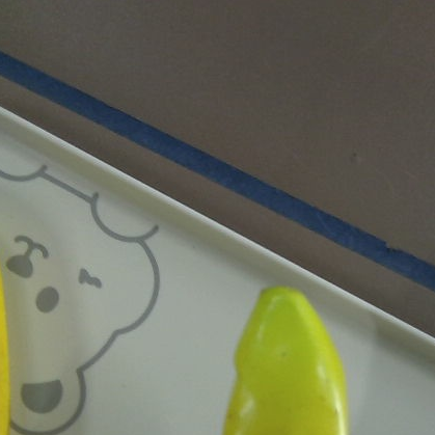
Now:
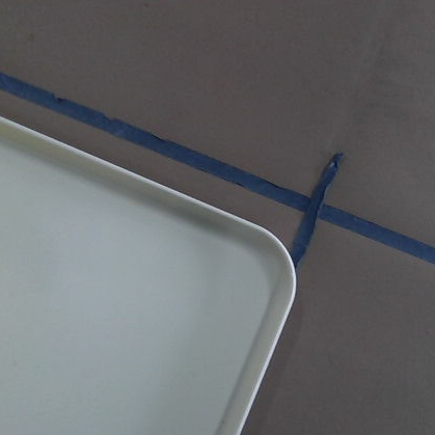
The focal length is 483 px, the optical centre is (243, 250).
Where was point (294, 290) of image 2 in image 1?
out of view
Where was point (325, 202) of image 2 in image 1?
out of view
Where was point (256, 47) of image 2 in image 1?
out of view
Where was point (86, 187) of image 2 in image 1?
[431, 384]
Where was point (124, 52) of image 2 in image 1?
out of view
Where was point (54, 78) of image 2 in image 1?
[386, 219]
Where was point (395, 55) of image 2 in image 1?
out of view
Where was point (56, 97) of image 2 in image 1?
[389, 247]
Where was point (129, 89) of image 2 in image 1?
out of view
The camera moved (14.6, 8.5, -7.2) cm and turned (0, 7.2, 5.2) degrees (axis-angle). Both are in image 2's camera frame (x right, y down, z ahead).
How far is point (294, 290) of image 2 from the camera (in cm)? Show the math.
Same point in image 1: out of view, so can't triangulate
Depth ≈ 27.3 cm
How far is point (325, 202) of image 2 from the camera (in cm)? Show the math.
Same point in image 1: out of view, so can't triangulate
Depth ≈ 29.5 cm
